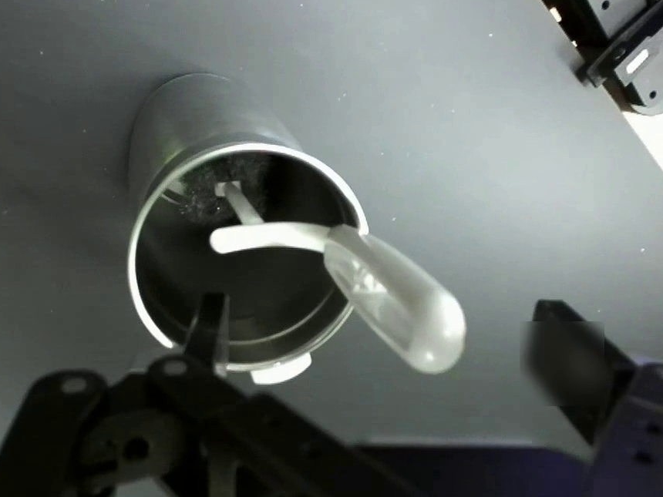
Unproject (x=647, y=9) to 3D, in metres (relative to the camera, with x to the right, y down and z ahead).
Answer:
(0.237, -0.180, 0.454)

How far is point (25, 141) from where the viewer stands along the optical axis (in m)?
0.36

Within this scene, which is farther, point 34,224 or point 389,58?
point 389,58

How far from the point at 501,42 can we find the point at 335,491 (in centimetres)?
42.6

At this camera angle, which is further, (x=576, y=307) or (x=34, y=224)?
(x=576, y=307)

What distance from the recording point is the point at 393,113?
433 mm

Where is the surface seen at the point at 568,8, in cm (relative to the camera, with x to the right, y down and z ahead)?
(18.1, -18.5, 45.9)

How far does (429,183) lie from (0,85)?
318mm

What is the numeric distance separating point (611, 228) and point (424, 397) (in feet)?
0.74

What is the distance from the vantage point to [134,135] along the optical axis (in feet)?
1.18

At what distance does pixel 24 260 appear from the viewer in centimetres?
39.2

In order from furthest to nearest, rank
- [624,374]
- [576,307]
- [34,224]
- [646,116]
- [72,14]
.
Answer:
[576,307], [646,116], [34,224], [72,14], [624,374]

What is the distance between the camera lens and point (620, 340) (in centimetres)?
58.7

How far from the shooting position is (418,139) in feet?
1.47

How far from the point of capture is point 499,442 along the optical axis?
1.955ft

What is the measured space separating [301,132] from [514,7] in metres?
0.18

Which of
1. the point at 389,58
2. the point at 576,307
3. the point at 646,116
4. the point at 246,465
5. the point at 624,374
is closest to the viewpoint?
the point at 246,465

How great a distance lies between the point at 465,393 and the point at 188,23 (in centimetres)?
41.1

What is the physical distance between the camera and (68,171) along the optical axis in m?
0.38

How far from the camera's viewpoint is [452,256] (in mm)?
496

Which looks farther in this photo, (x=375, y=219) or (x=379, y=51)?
(x=375, y=219)

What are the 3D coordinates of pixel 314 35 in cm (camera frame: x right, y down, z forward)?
(-1.3, -14.9, 39.6)

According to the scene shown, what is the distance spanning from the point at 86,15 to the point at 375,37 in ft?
0.64
